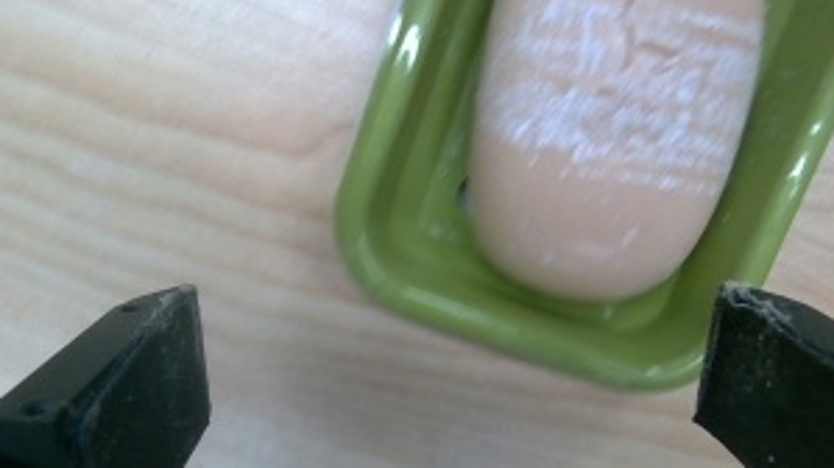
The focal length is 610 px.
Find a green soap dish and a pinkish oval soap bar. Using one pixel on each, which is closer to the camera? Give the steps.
Green soap dish: at (628, 344), depth ~ 13.9 cm
Pinkish oval soap bar: at (623, 40), depth ~ 11.8 cm
Depths: 11.8 < 13.9
Answer: pinkish oval soap bar
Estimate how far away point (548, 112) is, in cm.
12.1
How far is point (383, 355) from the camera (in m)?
0.168
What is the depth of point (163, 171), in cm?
15.7
